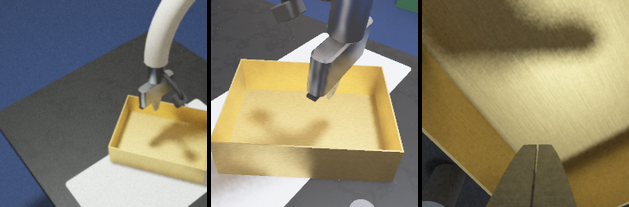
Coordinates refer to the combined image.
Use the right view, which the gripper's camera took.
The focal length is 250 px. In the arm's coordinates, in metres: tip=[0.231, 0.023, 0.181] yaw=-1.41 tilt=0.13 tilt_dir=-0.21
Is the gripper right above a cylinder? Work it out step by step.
Cylinder: at (439, 195)
Going straight down, the gripper lands at: (540, 75)
Gap right in the image ≈ -0.099 m
Gap up in the image ≈ -0.100 m
Image right, in the arm's axes = (cos(yaw), sin(yaw)) = (cos(-1.41), sin(-1.41)) = (0.160, -0.987)
Image up, in the arm's axes = (-sin(yaw), cos(yaw)) = (0.987, 0.160)
Move = gap right * image right + gap up * image up = -0.099 * (0.160, -0.987) + (-0.100) * (0.987, 0.160) = (-0.115, 0.082) m
Goal = tip + move = (0.231, 0.023) + (-0.115, 0.082) = (0.116, 0.105) m
Length of the move = sqrt((-0.115)^2 + 0.082^2) = 0.141 m
Lined up (within 0.02 m)? 0.141 >= 0.02, so no
